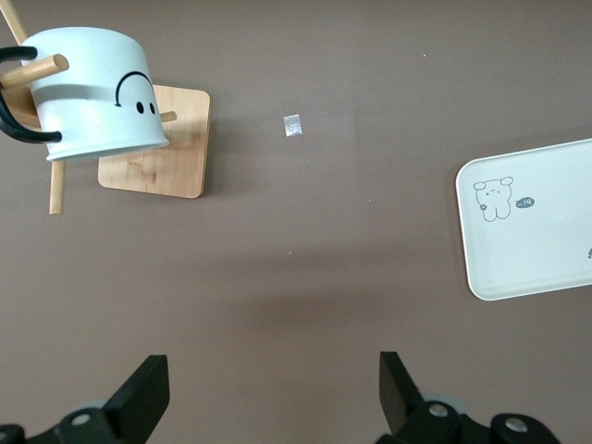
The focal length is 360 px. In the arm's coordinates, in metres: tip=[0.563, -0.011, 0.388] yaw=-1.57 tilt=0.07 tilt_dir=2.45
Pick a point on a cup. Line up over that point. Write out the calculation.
Cup: at (92, 92)
Spot straight below the gripper: (303, 231)
Offset right in the picture ≈ -0.134 m
Offset up in the picture ≈ 0.144 m
Picture right, in the arm's axes = (cos(yaw), sin(yaw)) = (cos(-1.57), sin(-1.57)) = (0.001, -1.000)
Picture up, in the arm's axes = (-sin(yaw), cos(yaw)) = (1.000, 0.001)
Move = offset right × picture right + offset up × picture up = -0.134 × (0.001, -1.000) + 0.144 × (1.000, 0.001) = (0.144, 0.134) m
Target = tip + move = (0.563, -0.011) + (0.144, 0.134) = (0.707, 0.123) m
Distance to move = √(0.144² + 0.134²) = 0.197 m
Lined up before moving (within 0.02 m)? 0.197 ≥ 0.02, so no
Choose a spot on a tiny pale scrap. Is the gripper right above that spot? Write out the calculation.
Tiny pale scrap: at (293, 125)
Spot straight below the gripper: (303, 231)
Offset right in the picture ≈ -0.012 m
Offset up in the picture ≈ 0.159 m
Picture right, in the arm's axes = (cos(yaw), sin(yaw)) = (cos(-1.57), sin(-1.57)) = (0.001, -1.000)
Picture up, in the arm's axes = (-sin(yaw), cos(yaw)) = (1.000, 0.001)
Move = offset right × picture right + offset up × picture up = -0.012 × (0.001, -1.000) + 0.159 × (1.000, 0.001) = (0.159, 0.012) m
Target = tip + move = (0.563, -0.011) + (0.159, 0.012) = (0.722, 0.001) m
Distance to move = √(0.159² + 0.012²) = 0.159 m
Lined up (within 0.02 m)? 0.159 ≥ 0.02, so no
